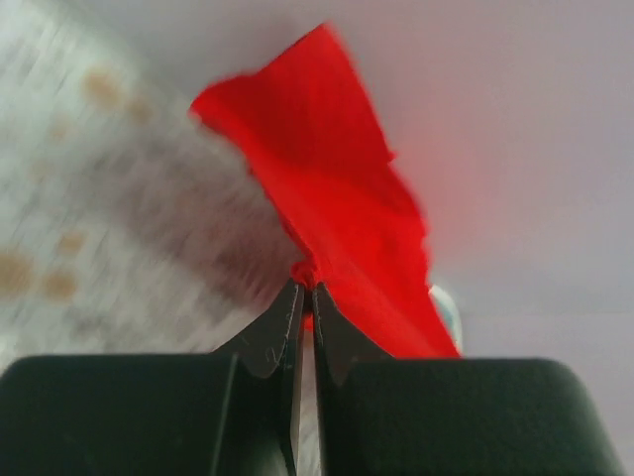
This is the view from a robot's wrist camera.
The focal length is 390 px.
The camera is separated from pixel x=540, y=130 by 42.6 centimetres.
The camera is separated from pixel x=606, y=58 by 34.3 centimetres.
The camera is separated from pixel x=115, y=356 by 3.4 centimetres.
The camera is separated from pixel x=129, y=269 by 38.3 centimetres.
The camera is separated from pixel x=431, y=183 by 54.0 centimetres.
The camera is separated from pixel x=516, y=262 by 68.7 centimetres.
Looking through the camera, pixel x=92, y=101 is about 37.7 centimetres away.
